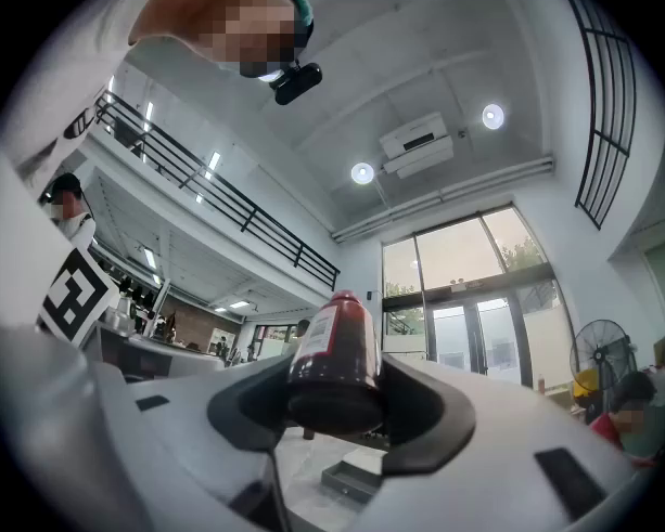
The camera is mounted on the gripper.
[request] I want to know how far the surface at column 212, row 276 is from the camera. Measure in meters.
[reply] 3.482 m
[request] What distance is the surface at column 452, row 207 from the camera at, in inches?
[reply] 122.2 in
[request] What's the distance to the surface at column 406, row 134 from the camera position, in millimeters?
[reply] 2680 mm
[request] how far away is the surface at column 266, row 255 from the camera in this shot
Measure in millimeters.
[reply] 2696 mm
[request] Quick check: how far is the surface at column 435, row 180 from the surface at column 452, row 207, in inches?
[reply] 43.8 in
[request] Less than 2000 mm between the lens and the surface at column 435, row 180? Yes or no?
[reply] no
